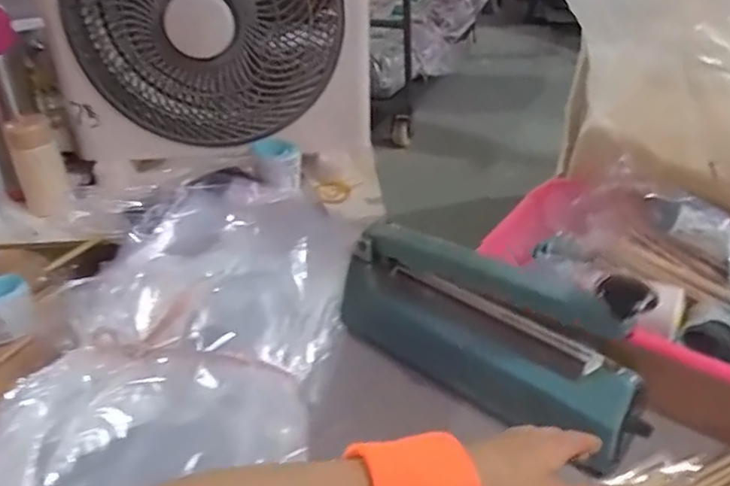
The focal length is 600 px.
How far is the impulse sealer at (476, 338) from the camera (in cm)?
56.4
